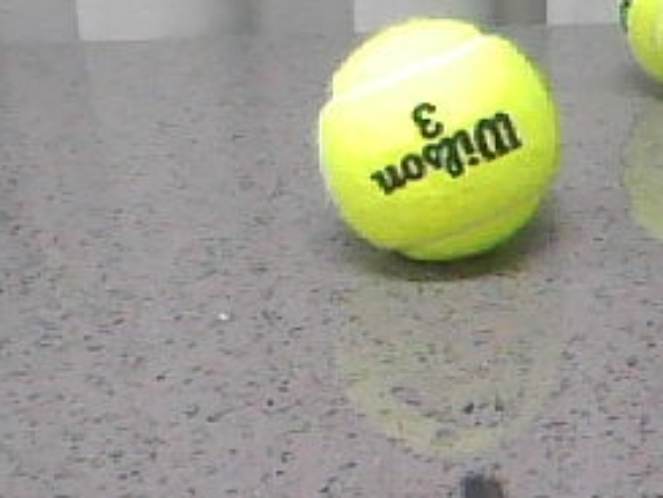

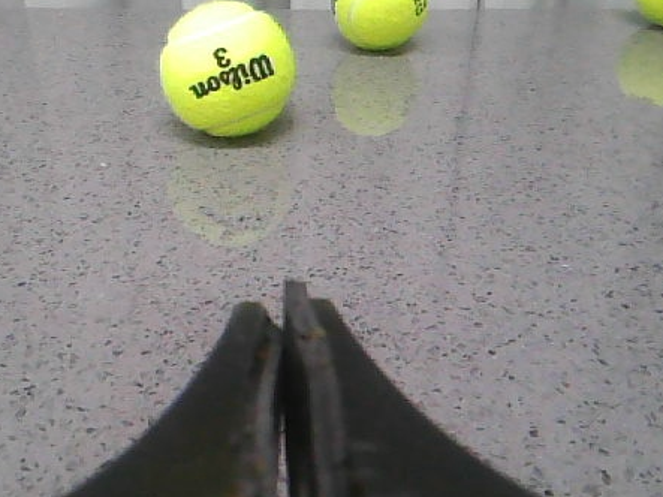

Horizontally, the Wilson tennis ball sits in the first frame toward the right.
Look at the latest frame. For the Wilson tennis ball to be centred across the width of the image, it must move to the right.
